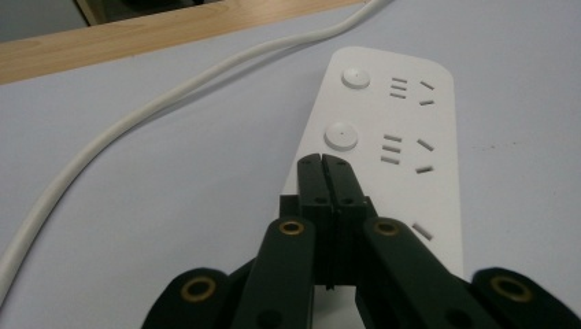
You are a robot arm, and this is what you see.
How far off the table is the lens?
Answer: The camera is at 129 mm.
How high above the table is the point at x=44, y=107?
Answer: Its height is 0 mm.
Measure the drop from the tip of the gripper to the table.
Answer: I'd estimate 33 mm.
